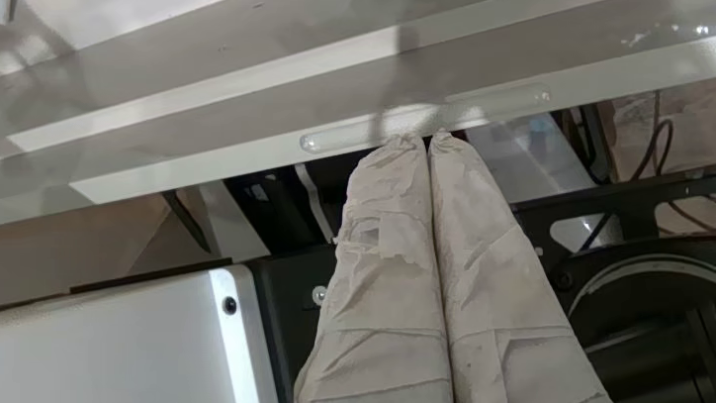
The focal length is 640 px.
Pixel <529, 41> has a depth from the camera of 29.6 cm.
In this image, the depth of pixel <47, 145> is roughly 45.3 cm.
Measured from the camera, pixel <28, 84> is 54.4 cm away.
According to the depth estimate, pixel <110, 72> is 47.6 cm from the camera.
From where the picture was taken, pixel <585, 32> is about 28.1 cm away.
